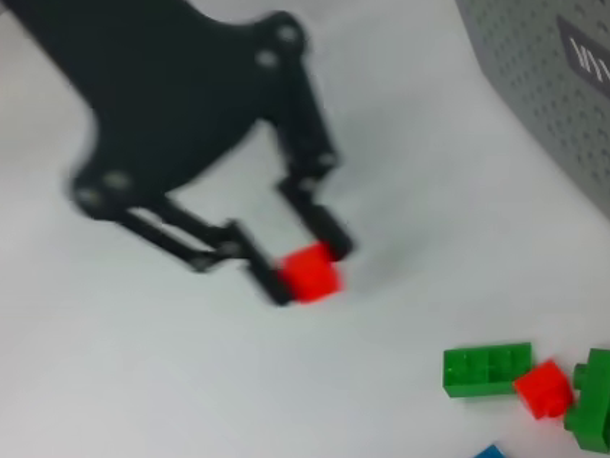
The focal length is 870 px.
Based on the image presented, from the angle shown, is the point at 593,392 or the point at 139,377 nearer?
the point at 593,392

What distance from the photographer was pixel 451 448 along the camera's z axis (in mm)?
314

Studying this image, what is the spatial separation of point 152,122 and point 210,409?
0.486 feet

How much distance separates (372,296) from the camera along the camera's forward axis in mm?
368

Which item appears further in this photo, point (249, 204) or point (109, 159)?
point (249, 204)

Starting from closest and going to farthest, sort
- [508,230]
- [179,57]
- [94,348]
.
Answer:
[179,57]
[508,230]
[94,348]

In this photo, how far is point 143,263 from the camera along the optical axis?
437 millimetres

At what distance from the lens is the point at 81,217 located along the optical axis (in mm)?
478

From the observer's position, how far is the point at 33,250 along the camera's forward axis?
0.478m

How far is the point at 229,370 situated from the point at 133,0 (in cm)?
17.5

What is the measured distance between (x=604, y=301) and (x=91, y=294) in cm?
24.4

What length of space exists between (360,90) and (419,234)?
0.103 meters

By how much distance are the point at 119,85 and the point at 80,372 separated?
0.191 meters

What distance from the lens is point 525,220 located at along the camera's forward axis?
0.360 metres

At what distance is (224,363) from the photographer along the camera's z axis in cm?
37.8

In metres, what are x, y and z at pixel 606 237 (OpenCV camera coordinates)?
(0.114, 0.003, 0.340)

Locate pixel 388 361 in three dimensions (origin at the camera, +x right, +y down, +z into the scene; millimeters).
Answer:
(33, 53, 346)

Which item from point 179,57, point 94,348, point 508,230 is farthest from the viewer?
point 94,348

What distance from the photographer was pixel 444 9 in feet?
1.502

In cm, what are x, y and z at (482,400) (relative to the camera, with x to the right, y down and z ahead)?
(6.4, 6.2, 32.0)

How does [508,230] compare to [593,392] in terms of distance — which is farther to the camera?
[508,230]

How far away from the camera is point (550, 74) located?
298mm

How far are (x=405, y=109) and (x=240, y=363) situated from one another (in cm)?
14.7
